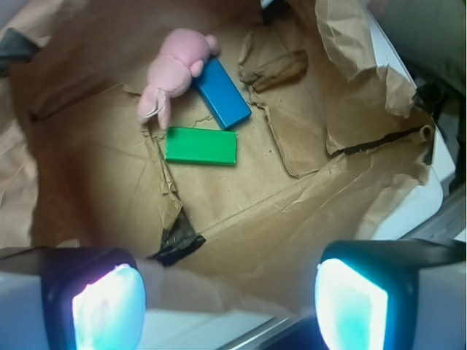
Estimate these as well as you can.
The depth of the pink stuffed toy animal is 19.3 cm.
Measured across, the green rectangular block at (193, 146) comes to 3.0 cm.
Taking its longest dimension, the green rectangular block at (193, 146) measures about 6.0 cm.
